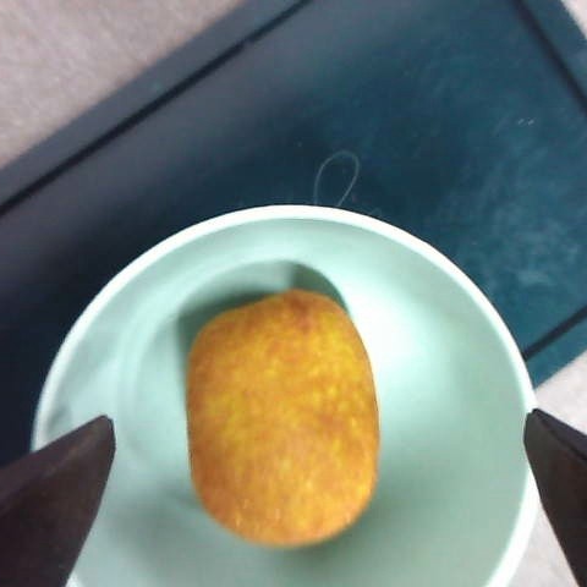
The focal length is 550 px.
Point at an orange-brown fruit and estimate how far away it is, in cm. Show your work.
Position in the image: (283, 417)
Edge pixels: (276, 293), (289, 546)
Span in the image = sqrt((289 - 276)^2 + (546 - 293)^2) = 253 px
Physical span: about 6.8 cm
Distance from the camera = focal length * physical span / span in the image = 550 * 6.8 / 253 = 14.8 cm
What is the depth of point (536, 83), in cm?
19.7
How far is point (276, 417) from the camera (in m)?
0.143
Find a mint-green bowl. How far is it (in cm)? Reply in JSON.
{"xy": [448, 368], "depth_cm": 16.9}
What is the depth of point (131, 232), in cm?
18.8
